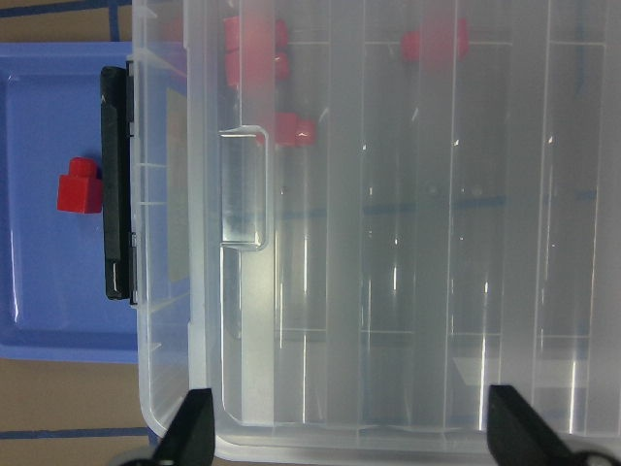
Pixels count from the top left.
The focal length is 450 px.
gripper to the black latch at column 117, row 83 move?? left right up down fwd back
(Unit: inches) A rough figure will do. Format: JSON Use signs: + is right and down and forward.
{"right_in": -6, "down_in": -6, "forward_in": 7}
How far left/right must the TCP travel to sit in line with the red block at column 81, row 188? (Unit: inches) A rough figure will do. Format: JSON Use signs: + is right.
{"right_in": -10}
Do you know how far the fingertips are from the blue tray at column 56, row 315? (Unit: inches) A rough figure will do. Format: JSON
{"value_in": 18}
Along the line the hand is pointing, how far ahead of the fingertips does the red block at column 81, row 188 lie? (Unit: inches) A rough figure will do. Format: JSON
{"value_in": 12}
